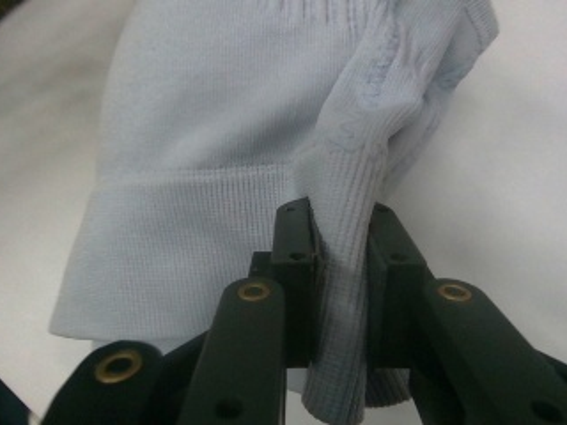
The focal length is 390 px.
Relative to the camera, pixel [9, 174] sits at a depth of 9.4 inches.
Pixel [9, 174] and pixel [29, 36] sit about 5.0 inches from each other.
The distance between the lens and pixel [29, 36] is 11.7 inches.
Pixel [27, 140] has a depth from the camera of 9.7 inches.
